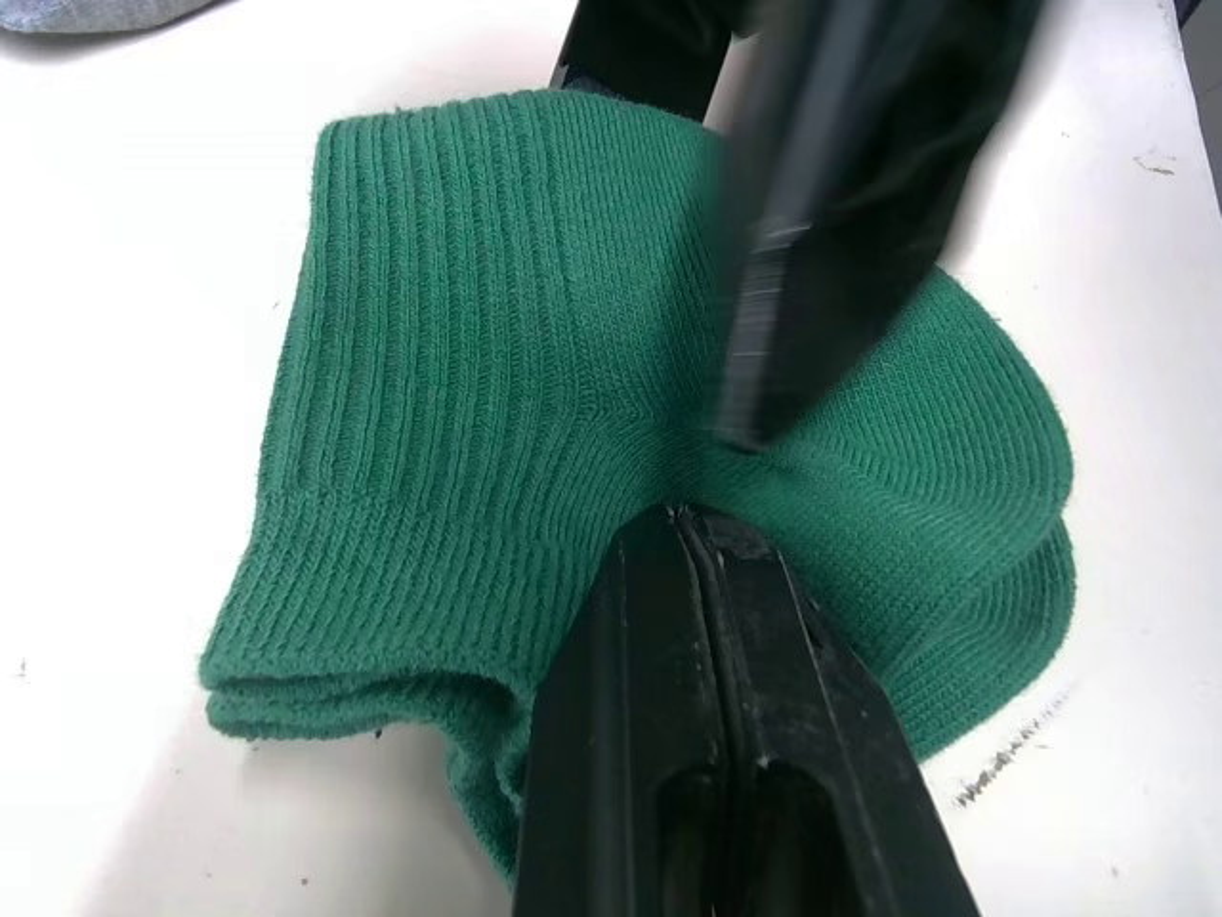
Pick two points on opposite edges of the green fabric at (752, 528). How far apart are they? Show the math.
Physical size ≈ 9.6 cm
Edges: (267, 418), (1072, 601)
Size in the image = √((1072 - 267)² + (601 - 418)²) = 826 px
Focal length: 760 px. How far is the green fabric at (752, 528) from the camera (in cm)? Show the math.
Depth = focal length · physical size / size in the image = 760 · 9.6 / 826 = 8.8 cm
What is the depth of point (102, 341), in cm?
12.2
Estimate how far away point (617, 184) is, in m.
0.099
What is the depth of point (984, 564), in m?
0.085
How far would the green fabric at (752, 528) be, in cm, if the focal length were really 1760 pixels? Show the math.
Depth = focal length · physical size / size in the image = 1760 · 9.6 / 826 = 20.5 cm
